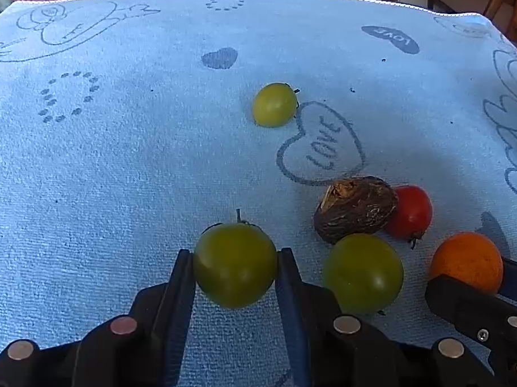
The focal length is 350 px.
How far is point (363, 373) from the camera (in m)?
0.060
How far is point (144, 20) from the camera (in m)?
0.335
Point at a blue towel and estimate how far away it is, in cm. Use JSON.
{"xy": [68, 192], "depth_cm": 17.6}
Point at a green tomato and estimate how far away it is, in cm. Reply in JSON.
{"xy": [236, 275], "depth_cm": 10.7}
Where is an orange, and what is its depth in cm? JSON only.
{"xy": [468, 262], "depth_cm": 12.3}
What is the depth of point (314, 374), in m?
0.065
